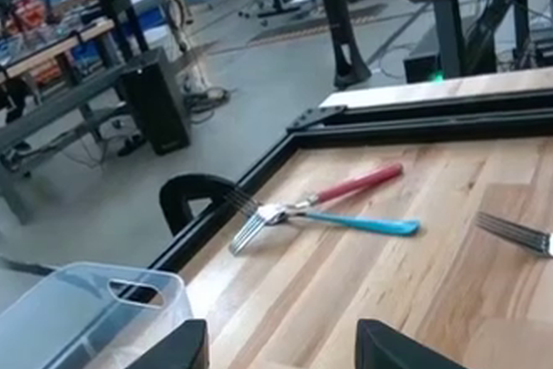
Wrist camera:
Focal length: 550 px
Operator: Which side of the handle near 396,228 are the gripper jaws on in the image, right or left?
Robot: left
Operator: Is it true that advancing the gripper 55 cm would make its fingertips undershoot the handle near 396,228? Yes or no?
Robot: no
